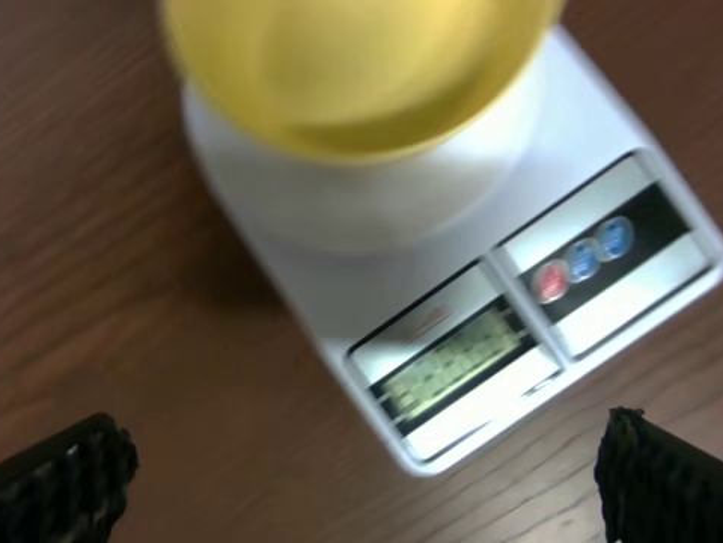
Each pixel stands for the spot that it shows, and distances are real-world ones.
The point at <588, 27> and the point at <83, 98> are 0.240m apart.
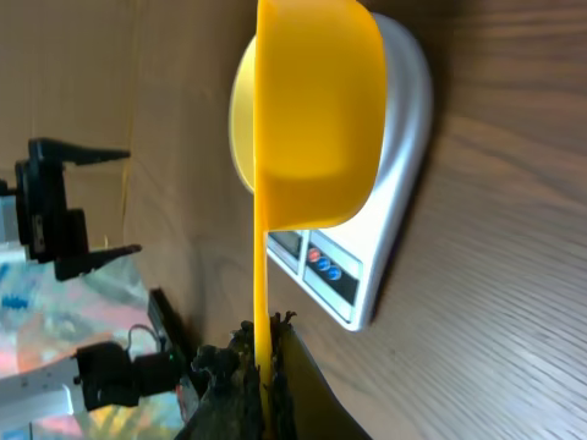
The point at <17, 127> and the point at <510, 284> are 0.997m apart.
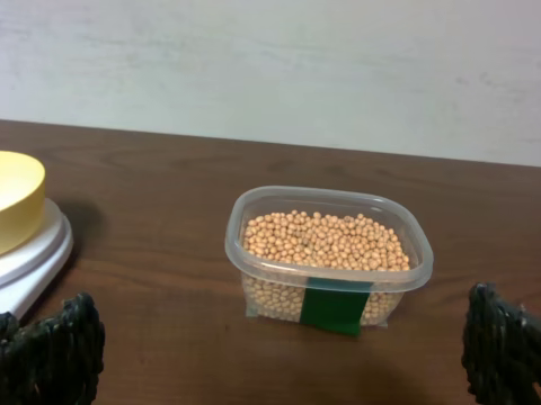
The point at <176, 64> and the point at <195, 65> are 0.029m apart.
